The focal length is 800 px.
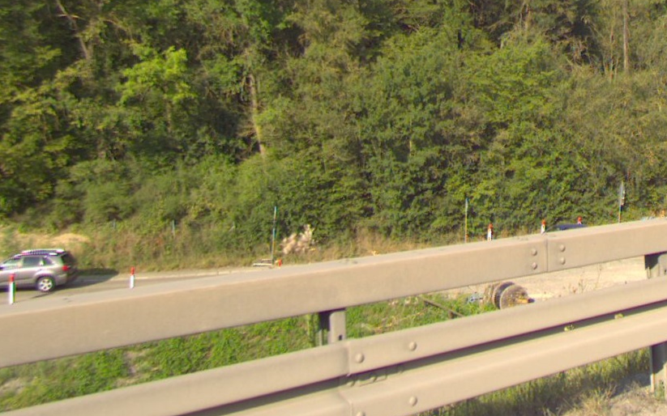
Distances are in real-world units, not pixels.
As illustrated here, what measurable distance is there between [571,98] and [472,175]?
7.84m

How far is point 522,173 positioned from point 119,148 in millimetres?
25983

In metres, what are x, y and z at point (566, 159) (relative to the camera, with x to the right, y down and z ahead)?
(14.01, -2.69, 47.31)

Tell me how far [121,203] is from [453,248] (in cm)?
1838

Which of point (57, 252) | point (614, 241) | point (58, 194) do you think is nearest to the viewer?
point (57, 252)

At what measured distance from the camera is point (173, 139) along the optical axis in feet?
171

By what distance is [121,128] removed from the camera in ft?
162

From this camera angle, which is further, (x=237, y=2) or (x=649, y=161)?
(x=649, y=161)

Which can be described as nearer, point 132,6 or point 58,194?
point 58,194

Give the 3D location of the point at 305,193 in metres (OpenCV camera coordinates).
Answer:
(-1.41, -0.82, 45.38)

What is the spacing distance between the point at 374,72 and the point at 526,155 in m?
10.6

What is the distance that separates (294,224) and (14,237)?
14.3 meters

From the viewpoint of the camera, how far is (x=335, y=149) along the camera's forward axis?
47.1 meters

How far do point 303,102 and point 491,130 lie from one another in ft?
41.5

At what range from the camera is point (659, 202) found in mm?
51067

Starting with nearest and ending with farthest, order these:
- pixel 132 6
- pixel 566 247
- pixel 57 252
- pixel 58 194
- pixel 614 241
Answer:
1. pixel 57 252
2. pixel 566 247
3. pixel 614 241
4. pixel 58 194
5. pixel 132 6

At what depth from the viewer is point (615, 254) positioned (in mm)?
42840

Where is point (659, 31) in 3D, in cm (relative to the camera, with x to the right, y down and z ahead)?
(2391, -1237, 5543)

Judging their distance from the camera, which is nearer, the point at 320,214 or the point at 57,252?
the point at 57,252

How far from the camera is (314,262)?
45.0m

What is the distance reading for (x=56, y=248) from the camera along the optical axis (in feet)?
138

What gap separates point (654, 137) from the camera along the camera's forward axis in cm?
4992

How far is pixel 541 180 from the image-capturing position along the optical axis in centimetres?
4718
